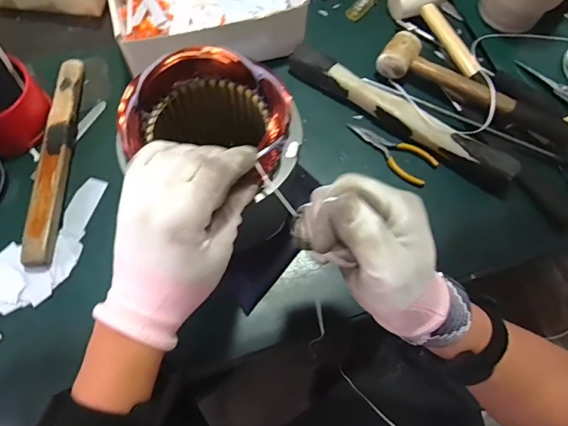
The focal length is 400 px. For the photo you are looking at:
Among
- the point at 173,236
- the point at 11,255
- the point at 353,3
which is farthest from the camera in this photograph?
the point at 353,3

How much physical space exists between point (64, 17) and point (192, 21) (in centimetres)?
23.1

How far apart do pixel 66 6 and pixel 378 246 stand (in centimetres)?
59.9

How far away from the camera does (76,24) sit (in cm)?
60.2

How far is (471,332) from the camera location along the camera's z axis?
31.0cm

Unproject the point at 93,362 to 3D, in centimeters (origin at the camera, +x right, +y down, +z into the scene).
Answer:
(-13.1, 10.3, 27.7)

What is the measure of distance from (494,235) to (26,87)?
1.973 feet

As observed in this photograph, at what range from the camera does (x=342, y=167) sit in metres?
0.522

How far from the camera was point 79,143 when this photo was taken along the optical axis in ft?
1.660

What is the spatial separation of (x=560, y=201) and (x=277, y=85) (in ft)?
1.312

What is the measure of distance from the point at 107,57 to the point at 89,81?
1.70 inches

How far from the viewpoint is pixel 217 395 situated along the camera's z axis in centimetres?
109.2

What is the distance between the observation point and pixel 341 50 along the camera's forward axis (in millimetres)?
585

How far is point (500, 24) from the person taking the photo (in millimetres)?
606

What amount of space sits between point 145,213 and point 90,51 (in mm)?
428

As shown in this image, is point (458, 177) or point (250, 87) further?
point (458, 177)

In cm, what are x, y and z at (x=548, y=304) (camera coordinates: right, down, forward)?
(50.9, 17.7, 77.5)

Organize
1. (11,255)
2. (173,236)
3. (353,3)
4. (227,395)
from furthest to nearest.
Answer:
(227,395) > (353,3) > (11,255) > (173,236)

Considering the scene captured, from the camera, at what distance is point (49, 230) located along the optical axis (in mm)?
440

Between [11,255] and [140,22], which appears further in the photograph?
[140,22]

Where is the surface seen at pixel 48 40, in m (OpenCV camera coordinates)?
(-0.337, -0.245, 0.575)

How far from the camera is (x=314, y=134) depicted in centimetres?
53.2

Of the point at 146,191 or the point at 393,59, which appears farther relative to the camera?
the point at 393,59
